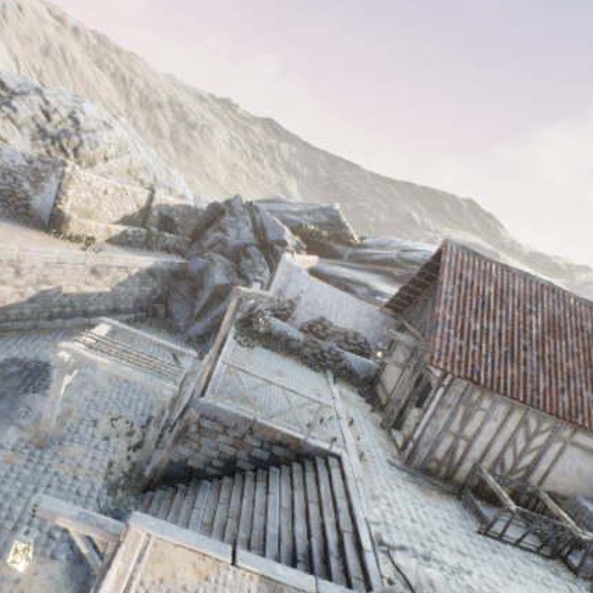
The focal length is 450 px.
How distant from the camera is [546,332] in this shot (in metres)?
13.1

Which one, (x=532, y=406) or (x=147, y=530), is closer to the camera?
(x=147, y=530)

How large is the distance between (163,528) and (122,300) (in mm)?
17202

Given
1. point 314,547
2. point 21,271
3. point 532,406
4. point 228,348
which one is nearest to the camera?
point 314,547

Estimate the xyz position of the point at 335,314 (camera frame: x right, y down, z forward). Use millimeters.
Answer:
(1478, 788, 17846)

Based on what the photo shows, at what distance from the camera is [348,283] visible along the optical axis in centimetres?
2603

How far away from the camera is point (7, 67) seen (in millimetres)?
72887

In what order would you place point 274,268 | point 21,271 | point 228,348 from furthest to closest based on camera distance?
point 274,268 > point 21,271 > point 228,348

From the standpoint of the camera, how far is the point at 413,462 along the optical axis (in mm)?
11979

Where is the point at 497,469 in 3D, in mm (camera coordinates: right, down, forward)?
(5349, 4694, 12114)

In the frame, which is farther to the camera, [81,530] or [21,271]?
[21,271]

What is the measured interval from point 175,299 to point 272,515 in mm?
16855

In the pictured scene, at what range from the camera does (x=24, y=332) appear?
17023 mm

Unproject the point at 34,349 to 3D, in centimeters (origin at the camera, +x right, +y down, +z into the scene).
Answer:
(-1000, 204, 1614)

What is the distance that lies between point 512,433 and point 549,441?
965 millimetres

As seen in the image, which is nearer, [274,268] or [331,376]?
[331,376]

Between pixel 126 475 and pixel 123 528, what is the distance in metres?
5.86

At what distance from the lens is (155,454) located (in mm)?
12700

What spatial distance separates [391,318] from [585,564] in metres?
9.42

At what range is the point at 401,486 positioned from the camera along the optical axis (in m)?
11.0

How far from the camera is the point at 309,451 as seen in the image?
36.8 ft

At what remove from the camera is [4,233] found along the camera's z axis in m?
17.1

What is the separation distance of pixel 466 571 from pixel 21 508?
9.68 m
